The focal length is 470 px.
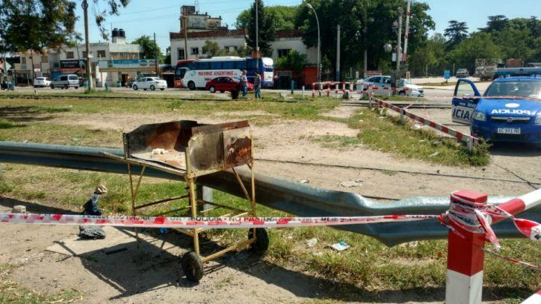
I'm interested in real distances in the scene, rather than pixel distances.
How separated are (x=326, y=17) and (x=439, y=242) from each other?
6181cm

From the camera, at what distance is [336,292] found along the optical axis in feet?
12.5

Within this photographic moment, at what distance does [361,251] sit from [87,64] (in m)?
38.6

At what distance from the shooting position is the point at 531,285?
374cm

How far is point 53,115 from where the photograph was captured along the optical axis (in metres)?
20.1

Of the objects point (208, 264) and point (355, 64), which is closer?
point (208, 264)

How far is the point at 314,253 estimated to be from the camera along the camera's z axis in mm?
4588

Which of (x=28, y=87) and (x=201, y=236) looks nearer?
(x=201, y=236)

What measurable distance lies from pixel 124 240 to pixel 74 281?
3.25 feet

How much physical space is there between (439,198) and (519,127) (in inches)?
306

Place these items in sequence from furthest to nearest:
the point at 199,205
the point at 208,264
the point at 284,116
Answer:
the point at 284,116 → the point at 199,205 → the point at 208,264

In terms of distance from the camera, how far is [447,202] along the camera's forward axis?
3671 mm

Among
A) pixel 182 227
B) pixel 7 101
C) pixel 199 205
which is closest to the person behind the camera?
pixel 182 227

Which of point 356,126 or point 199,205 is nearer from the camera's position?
point 199,205

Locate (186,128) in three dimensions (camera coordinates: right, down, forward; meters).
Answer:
(-1.07, -0.30, 5.93)

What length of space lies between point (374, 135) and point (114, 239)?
8.56m

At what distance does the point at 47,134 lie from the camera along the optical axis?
13903 millimetres

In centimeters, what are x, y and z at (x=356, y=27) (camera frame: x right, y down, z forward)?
(1110, -1606, 6024)

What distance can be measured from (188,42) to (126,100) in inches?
1903

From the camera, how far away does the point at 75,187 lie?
7289 millimetres

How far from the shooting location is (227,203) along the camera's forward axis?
244 inches

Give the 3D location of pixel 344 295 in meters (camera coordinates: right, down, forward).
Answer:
(0.59, 1.15, 3.76)

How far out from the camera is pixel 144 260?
4.63 meters
